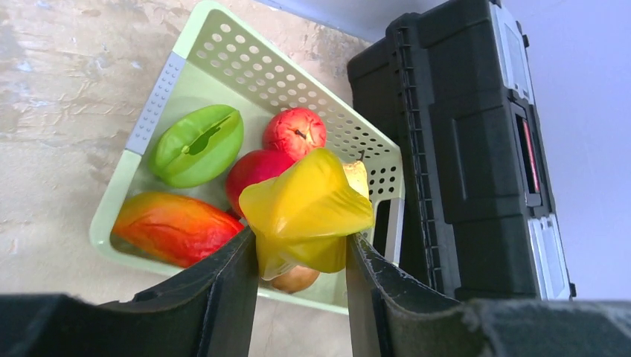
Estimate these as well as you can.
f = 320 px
Would you say the surface at (526,222) or the surface at (535,126) is farther from the camera?
Answer:
The surface at (535,126).
Which lies at a shorter distance from the camera: the surface at (256,213) or the surface at (346,161)?
Answer:
The surface at (256,213).
Say whether the surface at (475,198) is located less than 0.83 metres from the camera that shot this.
Answer:
Yes.
Q: distance between the surface at (376,76) and the surface at (256,213) in m?
Answer:
0.379 metres.
Of the two, the surface at (376,76) and the surface at (288,82), which is closest to the camera?
Answer:
The surface at (288,82).
Tell me the distance between the surface at (526,222) and the surface at (535,126). (in m)
Answer:
0.168 metres.
